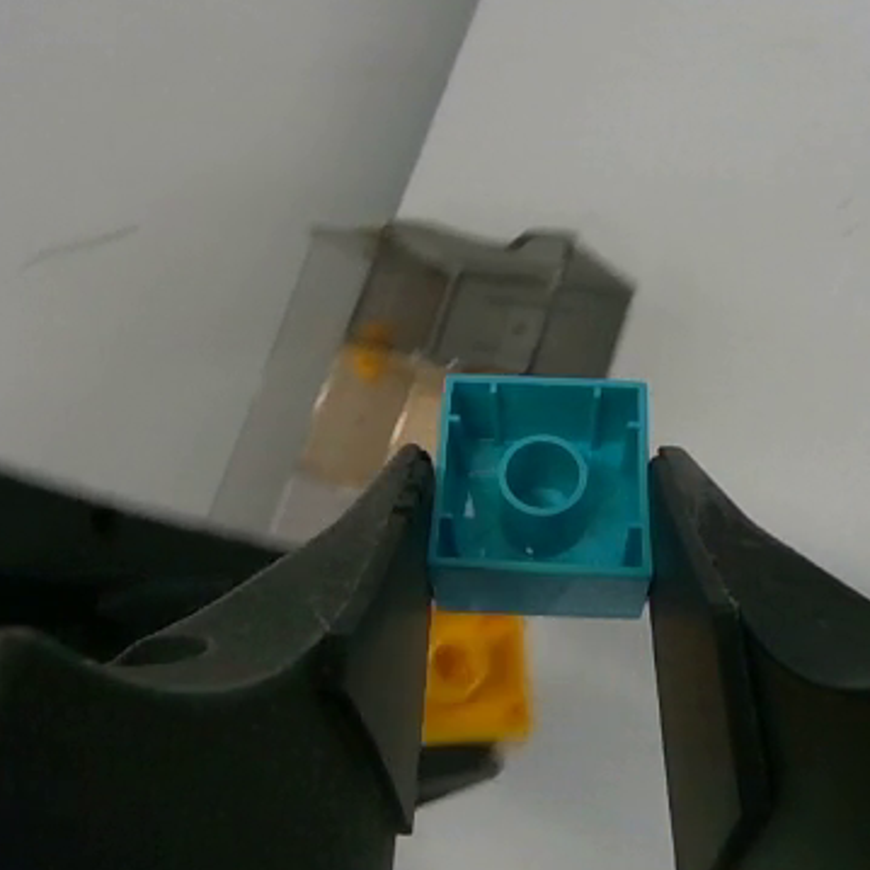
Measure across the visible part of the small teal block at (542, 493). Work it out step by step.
True span ≈ 3.5 cm
Endpoints: (538, 614), (547, 379)
Apparent span = √((547 - 538)² + (614 - 379)²) = 235 px
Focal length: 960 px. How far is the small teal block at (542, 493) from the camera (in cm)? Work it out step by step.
Distance = focal length × true span / apparent span = 960 × 3.5 / 235 = 14.3 cm
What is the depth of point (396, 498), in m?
0.118
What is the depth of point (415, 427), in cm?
60.1
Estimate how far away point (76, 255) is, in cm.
63.6
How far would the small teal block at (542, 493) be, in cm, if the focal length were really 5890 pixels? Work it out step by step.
Distance = focal length × true span / apparent span = 5890 × 3.5 / 235 = 87.7 cm
